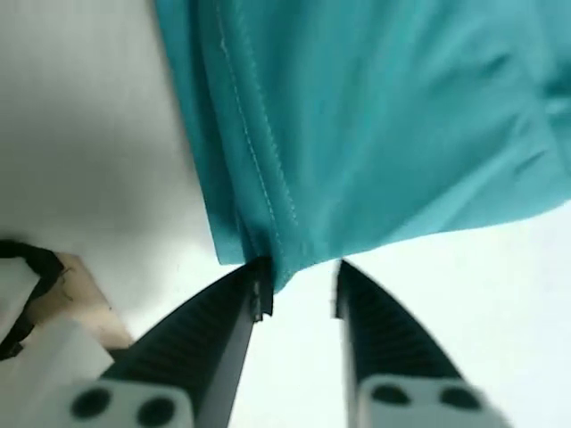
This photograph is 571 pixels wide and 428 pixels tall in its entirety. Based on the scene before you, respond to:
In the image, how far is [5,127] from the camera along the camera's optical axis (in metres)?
0.12

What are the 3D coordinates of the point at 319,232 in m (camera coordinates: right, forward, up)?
(0.008, 0.138, -0.006)

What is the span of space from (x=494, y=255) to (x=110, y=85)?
143 mm

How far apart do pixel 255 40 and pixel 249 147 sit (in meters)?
0.03

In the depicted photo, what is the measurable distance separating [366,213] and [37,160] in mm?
103

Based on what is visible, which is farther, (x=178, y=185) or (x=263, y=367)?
(x=263, y=367)

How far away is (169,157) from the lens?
12.4 cm

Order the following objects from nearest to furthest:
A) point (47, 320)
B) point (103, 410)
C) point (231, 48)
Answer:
point (103, 410)
point (231, 48)
point (47, 320)

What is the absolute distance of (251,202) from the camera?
12.9 cm

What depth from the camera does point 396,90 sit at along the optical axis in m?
0.13

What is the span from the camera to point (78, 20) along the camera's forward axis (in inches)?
4.20

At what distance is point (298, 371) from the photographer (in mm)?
164

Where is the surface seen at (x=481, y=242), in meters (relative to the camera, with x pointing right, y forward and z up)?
(0.069, 0.150, -0.011)

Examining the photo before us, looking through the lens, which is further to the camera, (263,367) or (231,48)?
(263,367)

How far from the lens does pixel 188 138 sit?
122 millimetres

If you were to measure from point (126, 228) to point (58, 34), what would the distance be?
0.06m

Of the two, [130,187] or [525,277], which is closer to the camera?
[130,187]

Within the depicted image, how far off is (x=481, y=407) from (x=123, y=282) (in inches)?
4.49

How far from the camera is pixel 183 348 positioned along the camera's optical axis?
9.1cm

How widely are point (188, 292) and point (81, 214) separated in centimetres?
4.3

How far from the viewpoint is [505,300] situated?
16.2 cm

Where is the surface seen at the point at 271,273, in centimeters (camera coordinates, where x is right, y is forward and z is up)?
(-0.8, 13.4, -2.0)

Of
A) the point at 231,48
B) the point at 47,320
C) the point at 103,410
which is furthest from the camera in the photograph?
the point at 47,320
